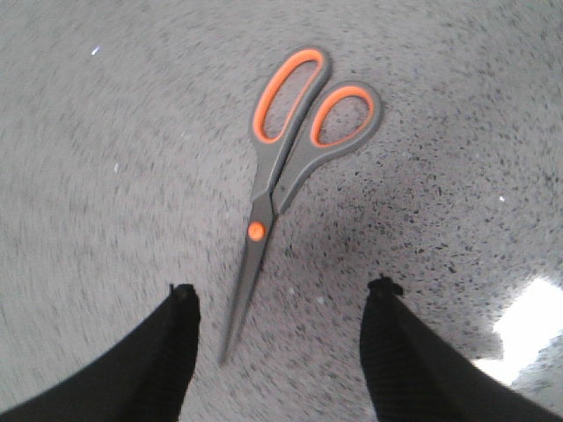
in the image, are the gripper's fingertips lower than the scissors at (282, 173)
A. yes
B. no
A
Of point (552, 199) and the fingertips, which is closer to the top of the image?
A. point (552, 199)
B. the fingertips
A
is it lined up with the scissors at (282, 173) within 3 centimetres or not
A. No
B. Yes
B
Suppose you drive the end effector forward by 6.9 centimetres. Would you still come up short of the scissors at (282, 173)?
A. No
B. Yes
B
